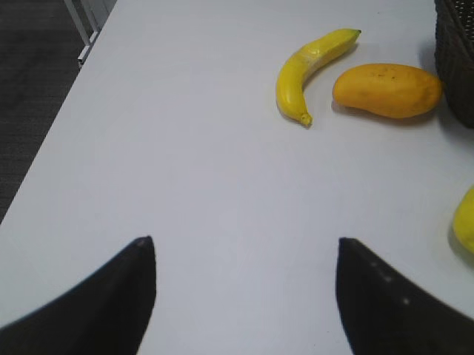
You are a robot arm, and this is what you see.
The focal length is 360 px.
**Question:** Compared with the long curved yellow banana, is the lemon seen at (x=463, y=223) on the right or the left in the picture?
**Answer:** right

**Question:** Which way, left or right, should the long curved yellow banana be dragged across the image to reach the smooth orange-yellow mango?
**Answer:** right

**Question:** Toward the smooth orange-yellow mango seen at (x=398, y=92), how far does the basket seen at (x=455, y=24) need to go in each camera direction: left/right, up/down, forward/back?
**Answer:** left: 35 millimetres / down: 56 millimetres / forward: 41 millimetres

